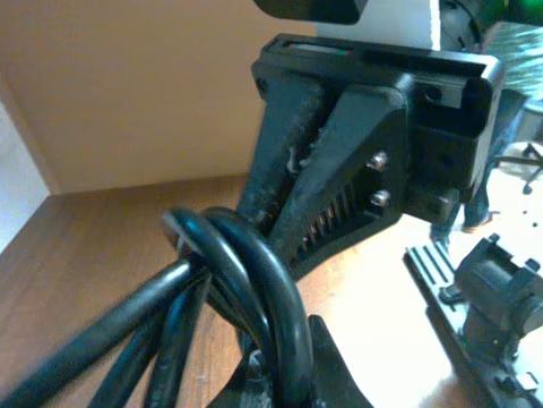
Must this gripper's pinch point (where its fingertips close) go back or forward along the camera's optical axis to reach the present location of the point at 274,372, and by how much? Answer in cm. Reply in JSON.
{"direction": "back", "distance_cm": 3.0}

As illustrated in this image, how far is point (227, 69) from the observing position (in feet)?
2.56

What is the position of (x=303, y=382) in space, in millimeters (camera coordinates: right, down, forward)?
(6, 32, 65)

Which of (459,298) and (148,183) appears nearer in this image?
(459,298)

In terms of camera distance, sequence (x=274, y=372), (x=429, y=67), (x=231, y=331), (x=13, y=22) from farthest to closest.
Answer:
(x=13, y=22)
(x=231, y=331)
(x=429, y=67)
(x=274, y=372)

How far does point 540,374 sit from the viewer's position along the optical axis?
1.300ft

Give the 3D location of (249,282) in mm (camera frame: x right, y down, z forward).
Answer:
(-4, 16, 77)

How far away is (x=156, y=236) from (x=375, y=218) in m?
0.65

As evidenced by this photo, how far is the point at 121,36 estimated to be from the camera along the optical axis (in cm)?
74.6

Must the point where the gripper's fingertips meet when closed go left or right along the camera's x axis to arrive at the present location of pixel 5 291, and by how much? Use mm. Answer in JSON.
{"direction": "left", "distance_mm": 454}

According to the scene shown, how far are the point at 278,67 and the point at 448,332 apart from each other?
18.39 inches

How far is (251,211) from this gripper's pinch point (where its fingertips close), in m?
0.05

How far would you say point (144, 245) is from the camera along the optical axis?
717 mm

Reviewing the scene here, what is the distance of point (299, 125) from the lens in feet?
0.43

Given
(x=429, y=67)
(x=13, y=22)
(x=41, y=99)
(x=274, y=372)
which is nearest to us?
(x=274, y=372)

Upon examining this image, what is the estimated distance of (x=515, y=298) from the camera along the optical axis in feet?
1.12

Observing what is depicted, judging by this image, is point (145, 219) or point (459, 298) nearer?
point (459, 298)

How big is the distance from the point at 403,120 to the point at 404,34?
48 mm

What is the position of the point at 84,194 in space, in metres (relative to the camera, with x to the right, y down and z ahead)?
(-0.443, -0.023, 0.907)

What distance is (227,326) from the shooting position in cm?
53.6

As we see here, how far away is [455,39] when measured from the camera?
158 mm

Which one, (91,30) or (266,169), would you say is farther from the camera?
(91,30)

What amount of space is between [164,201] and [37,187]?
11.78 inches

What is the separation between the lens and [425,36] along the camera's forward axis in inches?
5.61

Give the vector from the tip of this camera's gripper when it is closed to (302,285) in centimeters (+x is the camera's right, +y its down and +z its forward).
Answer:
(4.4, 9.6, 49.2)

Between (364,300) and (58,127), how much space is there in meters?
0.75
